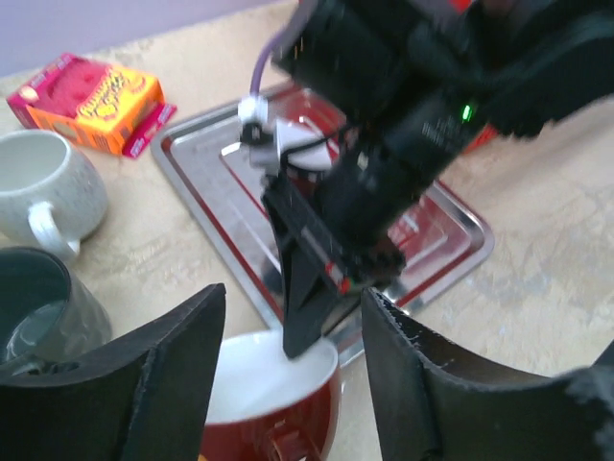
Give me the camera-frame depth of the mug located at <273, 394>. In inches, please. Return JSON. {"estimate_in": 10.3}
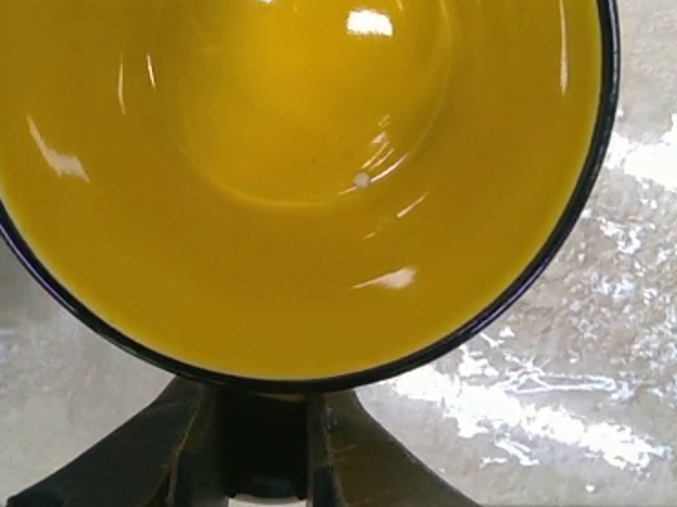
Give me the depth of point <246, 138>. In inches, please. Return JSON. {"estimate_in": 5.5}
